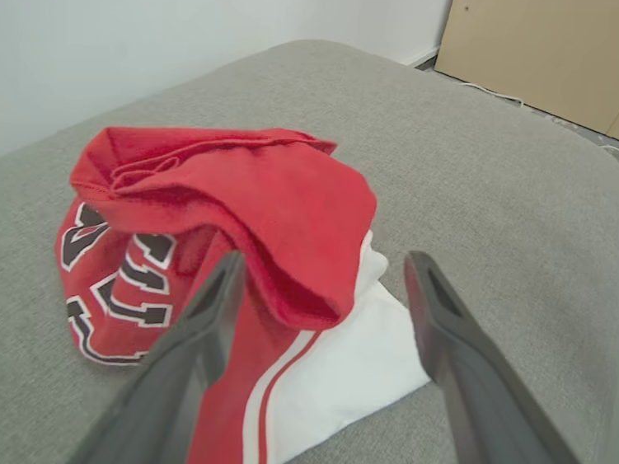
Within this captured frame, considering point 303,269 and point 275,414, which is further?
point 275,414

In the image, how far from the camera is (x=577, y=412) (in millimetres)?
221

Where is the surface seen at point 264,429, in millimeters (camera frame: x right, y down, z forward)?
(-19, 81, 166)

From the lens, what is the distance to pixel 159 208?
0.152 m

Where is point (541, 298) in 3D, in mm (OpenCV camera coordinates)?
(162, 47, 277)

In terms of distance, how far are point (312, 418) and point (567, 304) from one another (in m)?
0.205

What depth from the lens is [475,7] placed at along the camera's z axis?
4.046 feet

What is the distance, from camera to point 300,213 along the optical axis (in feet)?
0.560

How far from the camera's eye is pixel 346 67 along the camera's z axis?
1.748 ft

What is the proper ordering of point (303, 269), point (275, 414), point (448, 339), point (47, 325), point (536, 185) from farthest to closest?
point (536, 185) > point (47, 325) > point (275, 414) > point (303, 269) > point (448, 339)

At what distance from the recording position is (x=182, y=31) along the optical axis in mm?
562

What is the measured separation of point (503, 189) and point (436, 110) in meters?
0.146

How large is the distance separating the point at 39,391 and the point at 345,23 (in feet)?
2.877

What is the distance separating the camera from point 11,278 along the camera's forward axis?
236 millimetres

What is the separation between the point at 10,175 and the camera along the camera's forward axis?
31.7 centimetres

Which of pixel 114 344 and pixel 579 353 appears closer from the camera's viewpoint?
pixel 114 344

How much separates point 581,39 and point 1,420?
4.857 feet

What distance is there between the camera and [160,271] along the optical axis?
0.165 meters

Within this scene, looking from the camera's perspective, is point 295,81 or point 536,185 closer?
point 536,185

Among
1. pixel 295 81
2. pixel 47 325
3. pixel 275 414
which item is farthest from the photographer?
pixel 295 81

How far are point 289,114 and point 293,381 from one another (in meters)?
0.295

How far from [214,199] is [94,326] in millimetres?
93

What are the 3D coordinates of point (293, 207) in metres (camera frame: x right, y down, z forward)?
(-0.007, -0.010, 0.170)
